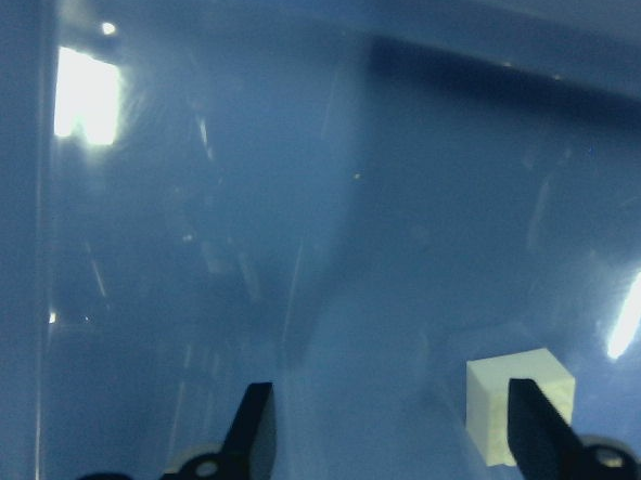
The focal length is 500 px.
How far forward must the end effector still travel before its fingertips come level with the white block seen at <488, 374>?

approximately 2.1 centimeters

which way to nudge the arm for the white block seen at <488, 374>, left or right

right

